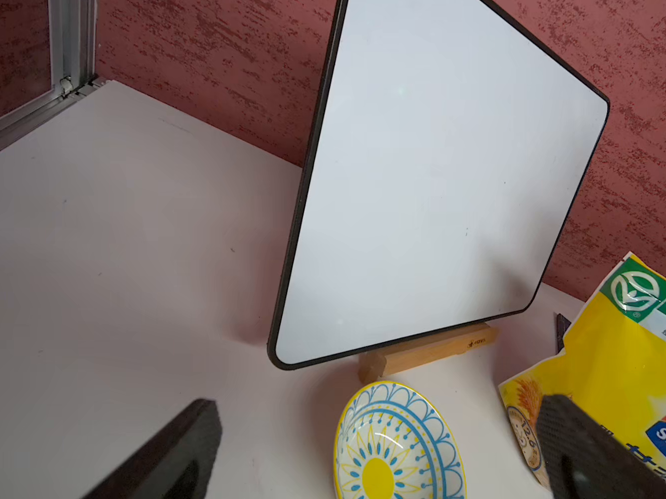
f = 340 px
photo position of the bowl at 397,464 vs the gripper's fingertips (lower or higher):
lower
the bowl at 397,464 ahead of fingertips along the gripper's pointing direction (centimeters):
11.9
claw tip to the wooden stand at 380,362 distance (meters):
0.238
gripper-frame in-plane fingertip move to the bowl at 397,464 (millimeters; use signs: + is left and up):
-17, -238
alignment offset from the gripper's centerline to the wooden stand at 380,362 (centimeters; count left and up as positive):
-0.2, -16.9
